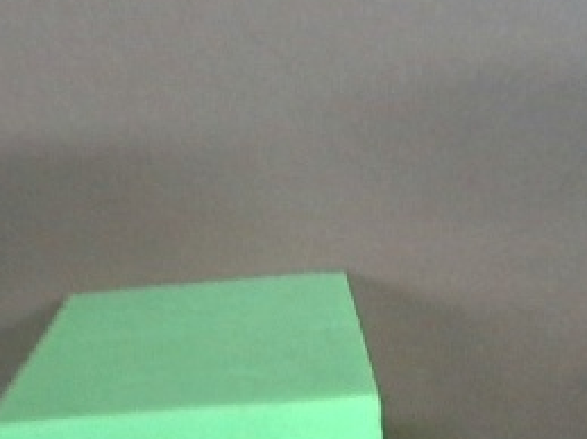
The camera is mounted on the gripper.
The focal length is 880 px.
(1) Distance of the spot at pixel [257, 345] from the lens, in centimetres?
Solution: around 15.2 cm
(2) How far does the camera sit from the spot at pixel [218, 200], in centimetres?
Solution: around 18.5 cm
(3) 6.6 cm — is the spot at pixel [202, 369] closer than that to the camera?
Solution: no
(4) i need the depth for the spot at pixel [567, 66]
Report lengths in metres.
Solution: around 0.181 m
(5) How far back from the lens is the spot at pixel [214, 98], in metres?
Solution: around 0.179 m
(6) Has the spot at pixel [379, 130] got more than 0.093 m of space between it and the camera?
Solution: yes
